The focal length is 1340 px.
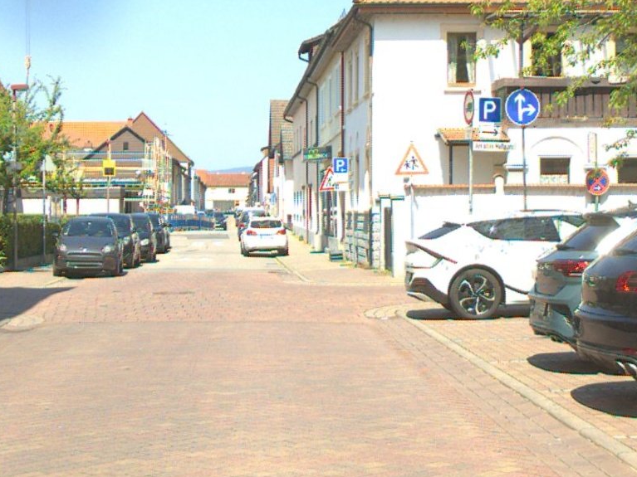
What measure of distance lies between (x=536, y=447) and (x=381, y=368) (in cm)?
460

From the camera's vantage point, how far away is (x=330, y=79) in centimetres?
5173

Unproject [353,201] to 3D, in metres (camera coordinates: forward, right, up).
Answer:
(42.97, 1.12, 1.15)

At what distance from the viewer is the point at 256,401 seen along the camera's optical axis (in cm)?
1097

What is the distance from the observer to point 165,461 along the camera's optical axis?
8247 millimetres

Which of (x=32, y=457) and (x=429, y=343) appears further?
(x=429, y=343)

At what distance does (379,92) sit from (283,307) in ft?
46.8

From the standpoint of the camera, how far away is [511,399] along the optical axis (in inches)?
455

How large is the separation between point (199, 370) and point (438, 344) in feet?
14.1

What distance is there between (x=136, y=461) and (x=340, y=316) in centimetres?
1277

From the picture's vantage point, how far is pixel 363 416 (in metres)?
10.3

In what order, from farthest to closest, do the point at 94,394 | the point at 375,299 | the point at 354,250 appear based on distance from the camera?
1. the point at 354,250
2. the point at 375,299
3. the point at 94,394

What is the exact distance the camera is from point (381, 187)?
3562cm

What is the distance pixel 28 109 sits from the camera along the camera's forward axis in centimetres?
3969

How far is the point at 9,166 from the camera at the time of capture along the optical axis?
35222 mm

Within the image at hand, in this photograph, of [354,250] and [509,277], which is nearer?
[509,277]

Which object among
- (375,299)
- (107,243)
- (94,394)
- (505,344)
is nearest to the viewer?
(94,394)

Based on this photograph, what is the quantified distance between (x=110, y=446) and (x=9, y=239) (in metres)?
26.8

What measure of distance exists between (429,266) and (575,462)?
11.4 meters

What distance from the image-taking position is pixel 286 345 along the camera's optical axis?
52.3ft

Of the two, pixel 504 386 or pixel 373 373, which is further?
pixel 373 373

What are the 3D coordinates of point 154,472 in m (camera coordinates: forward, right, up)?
(7.96, -0.97, -1.32)

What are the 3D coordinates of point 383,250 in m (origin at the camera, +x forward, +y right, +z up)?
(34.17, 1.64, -0.27)
